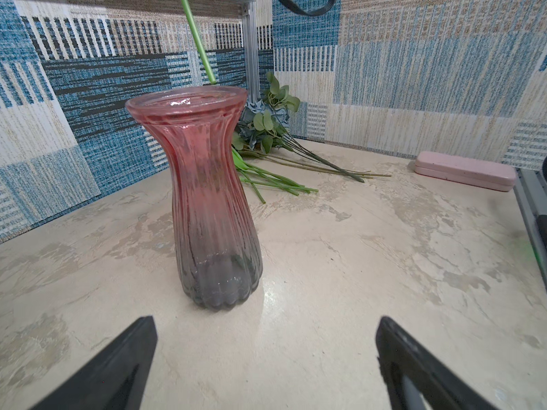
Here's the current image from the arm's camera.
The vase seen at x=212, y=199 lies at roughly 212 millimeters from the camera.
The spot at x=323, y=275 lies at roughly 315 millimeters from the camera.
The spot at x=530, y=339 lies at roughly 248 millimeters from the camera.
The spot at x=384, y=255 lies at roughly 342 millimeters from the camera.
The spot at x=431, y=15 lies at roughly 503 millimeters from the camera.
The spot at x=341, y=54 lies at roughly 635 millimeters from the camera.
